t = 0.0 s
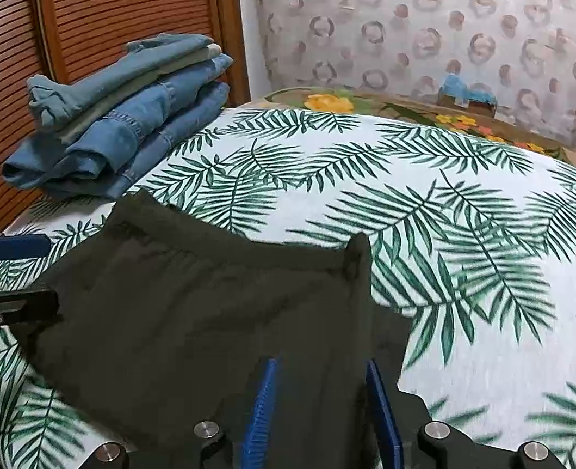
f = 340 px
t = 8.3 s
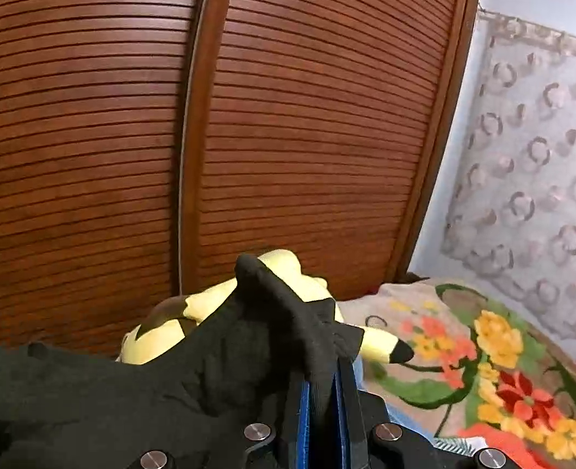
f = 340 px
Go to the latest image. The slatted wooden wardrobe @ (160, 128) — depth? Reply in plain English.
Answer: It's roughly 25.5in from the lens.
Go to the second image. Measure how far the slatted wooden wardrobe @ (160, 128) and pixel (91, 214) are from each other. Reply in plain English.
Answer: That's roughly 8.6in.
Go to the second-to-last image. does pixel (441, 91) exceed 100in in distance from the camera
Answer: No
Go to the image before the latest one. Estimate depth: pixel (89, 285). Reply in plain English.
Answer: 7.7in.
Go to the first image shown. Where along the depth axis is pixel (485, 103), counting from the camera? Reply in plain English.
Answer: I'd estimate 59.1in.
